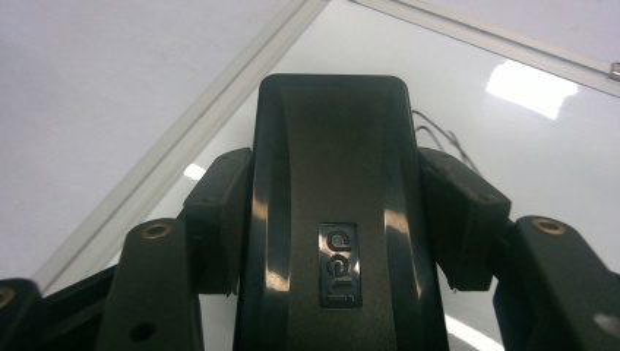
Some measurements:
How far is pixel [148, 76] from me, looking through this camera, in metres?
The z-distance from the camera to pixel [148, 76] is 0.160 m.
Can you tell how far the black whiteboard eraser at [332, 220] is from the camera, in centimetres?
The black whiteboard eraser at [332, 220] is at a depth of 7.7 cm.
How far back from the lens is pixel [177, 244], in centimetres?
The camera sees pixel [177, 244] at a depth of 6.3 cm.
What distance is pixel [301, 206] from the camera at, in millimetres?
Pixel [301, 206] is at a depth of 79 mm.
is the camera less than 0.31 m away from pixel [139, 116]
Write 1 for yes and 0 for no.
1
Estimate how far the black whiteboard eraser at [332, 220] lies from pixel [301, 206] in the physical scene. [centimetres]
As the crow flies, pixel [301, 206] to the black whiteboard eraser at [332, 220] is 0.8 cm.
